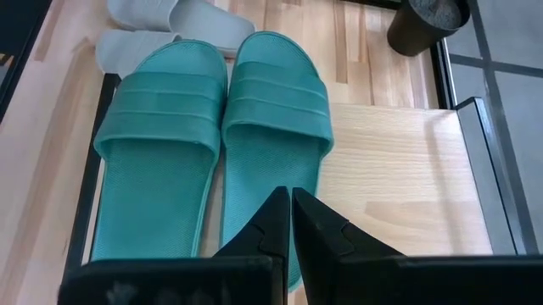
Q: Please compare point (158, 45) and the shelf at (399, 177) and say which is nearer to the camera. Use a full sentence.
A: Weighing point (158, 45) against the shelf at (399, 177) for camera distance, the nearer is the shelf at (399, 177).
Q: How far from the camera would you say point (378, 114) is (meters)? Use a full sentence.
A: Measured from the camera, point (378, 114) is 0.326 meters away.
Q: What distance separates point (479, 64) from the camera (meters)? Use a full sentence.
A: The range from the camera to point (479, 64) is 1.778 meters.
